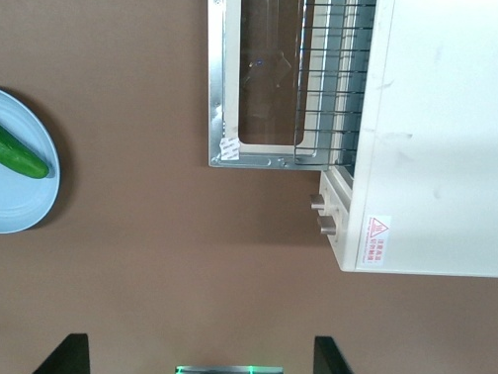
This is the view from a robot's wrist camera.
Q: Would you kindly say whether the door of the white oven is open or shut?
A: The oven door is open.
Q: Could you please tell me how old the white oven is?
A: I can't tell how old the oven is from this photo.
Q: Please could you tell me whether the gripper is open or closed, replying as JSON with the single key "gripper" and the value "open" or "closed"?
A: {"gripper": "open"}
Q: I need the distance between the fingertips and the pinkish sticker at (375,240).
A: ~10.4 inches.
